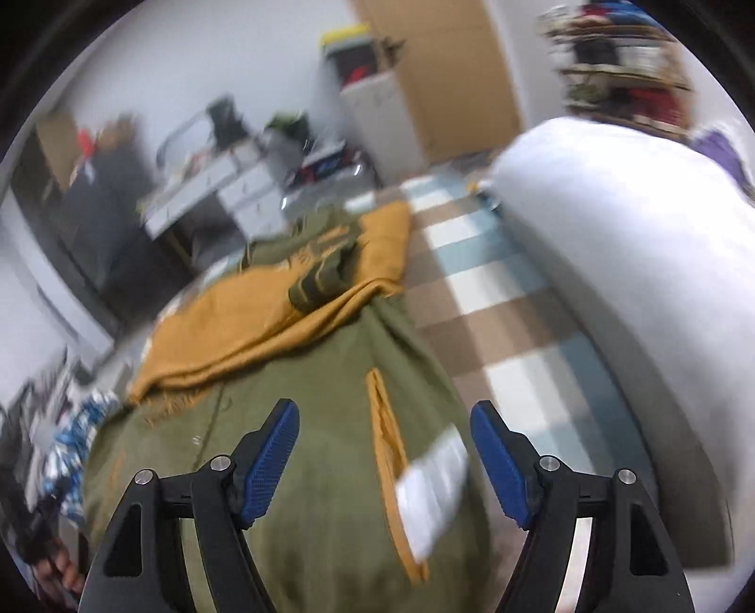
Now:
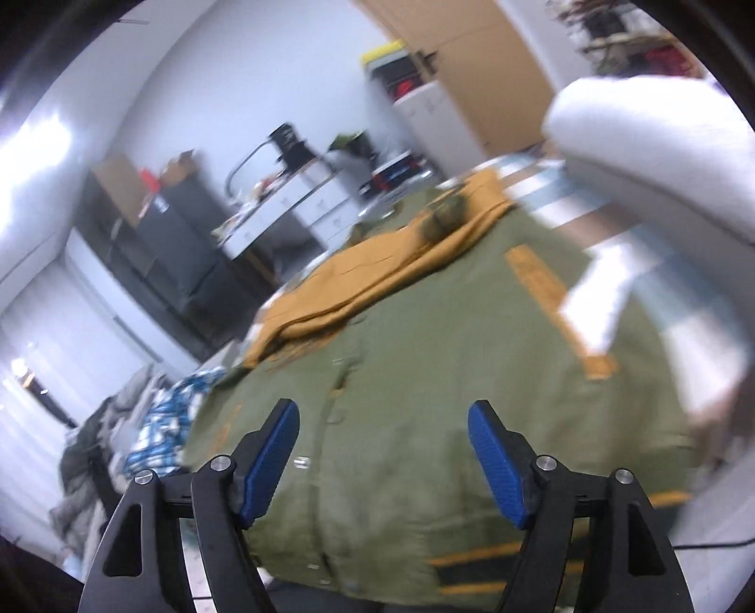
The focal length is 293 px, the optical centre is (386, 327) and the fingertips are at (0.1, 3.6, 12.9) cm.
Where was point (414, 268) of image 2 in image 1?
[272, 346]
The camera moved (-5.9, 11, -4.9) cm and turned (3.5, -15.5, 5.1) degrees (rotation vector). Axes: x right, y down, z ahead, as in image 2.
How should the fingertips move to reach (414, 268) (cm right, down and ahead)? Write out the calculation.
Match in image 1: (272, 346)
Lens distortion: small
Without the rotation = (272, 346) rotated by (-3.5, 15.5, -5.1) degrees = (359, 368)
Shift in y = 368 - 268 = 100 px
Pixels from centre = 368 - 327 = 41 px
Depth = (focal length * move down - pixels from centre * move ahead) / shift = (293 * 11 - 41 * (-4.9)) / 100 = (3223 - (-200.9)) / 100 = 3423.9 / 100 = 34.2 cm
Right of the camera = (x - centre x) * depth / focal length = (414 - 386) * 34.2 / 293 = 3.3 cm
Down from the camera = (y - centre y) * depth / focal length = (268 - 327) * 34.2 / 293 = -6.9 cm
Offset = (right, down, depth) - fingertips = (3.3, -6.9, 34.2) - (0.1, 3.6, 12.9) = (3.2, -10.5, 21.3) cm
Between the fingers? no
